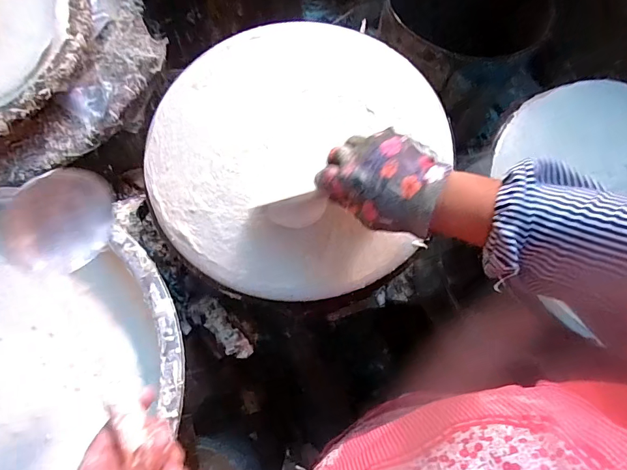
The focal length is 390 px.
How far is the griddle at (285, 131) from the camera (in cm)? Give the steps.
Edges: (144, 161), (453, 161)
Actual span ≈ 38.2 cm
Apparent span = 453 - 144 = 309 px
Distance from the camera = focal length · actual span / apparent span = 390 · 38.2 / 309 = 48.2 cm
